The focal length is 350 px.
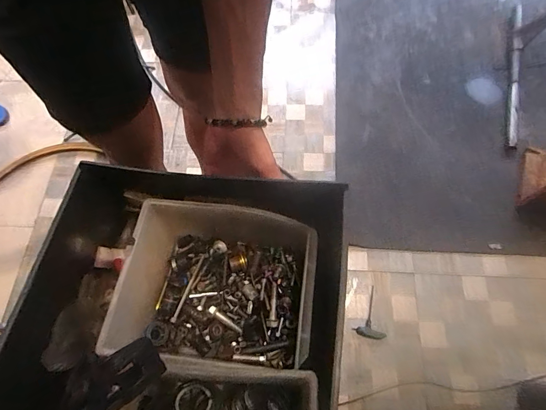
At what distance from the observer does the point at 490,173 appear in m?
1.15

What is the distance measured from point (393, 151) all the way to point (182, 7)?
0.95m

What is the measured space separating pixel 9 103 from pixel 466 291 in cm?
174.6

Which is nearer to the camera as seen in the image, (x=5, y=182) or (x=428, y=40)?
(x=5, y=182)

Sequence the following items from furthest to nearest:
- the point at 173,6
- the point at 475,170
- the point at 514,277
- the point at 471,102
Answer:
1. the point at 471,102
2. the point at 475,170
3. the point at 514,277
4. the point at 173,6

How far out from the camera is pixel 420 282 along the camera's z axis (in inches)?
40.62

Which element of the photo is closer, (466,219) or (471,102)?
(466,219)

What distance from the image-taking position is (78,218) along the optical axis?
1.548 ft

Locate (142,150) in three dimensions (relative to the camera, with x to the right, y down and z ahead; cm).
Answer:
(-22.5, -9.3, 59.9)

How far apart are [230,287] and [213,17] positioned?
0.31 m

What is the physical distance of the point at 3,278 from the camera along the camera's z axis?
3.591ft

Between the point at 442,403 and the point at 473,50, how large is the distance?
1285 millimetres

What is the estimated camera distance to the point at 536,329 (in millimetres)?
964

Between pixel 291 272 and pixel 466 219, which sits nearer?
pixel 291 272

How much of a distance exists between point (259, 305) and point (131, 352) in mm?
227

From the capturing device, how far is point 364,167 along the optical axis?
1.19 m

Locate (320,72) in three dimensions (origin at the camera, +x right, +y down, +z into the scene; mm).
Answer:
(187, -523, 1370)

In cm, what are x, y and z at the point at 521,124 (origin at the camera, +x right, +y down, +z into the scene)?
(84.6, -27.5, 118.1)

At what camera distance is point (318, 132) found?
1.27 meters

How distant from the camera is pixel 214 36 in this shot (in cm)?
39.9

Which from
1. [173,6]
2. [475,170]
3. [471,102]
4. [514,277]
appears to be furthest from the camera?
[471,102]

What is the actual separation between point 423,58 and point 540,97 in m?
0.46

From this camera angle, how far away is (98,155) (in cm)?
129.6
